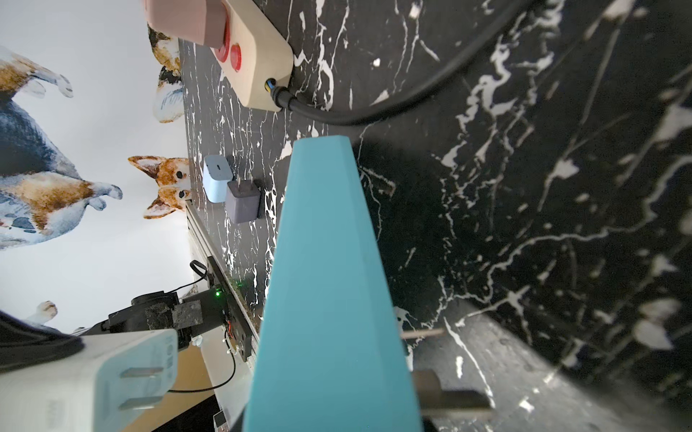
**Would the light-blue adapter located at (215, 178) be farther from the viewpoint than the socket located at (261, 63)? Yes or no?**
yes

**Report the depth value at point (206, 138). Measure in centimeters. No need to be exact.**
Somewhere near 35 centimeters.

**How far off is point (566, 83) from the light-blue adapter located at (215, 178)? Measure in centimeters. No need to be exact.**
That's roughly 30 centimeters.

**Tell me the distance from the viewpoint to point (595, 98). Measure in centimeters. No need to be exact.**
Close to 7 centimeters.

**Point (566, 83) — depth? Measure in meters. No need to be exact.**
I'd say 0.07 meters.

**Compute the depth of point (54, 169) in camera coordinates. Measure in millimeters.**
It's roughly 450 millimeters from the lens.

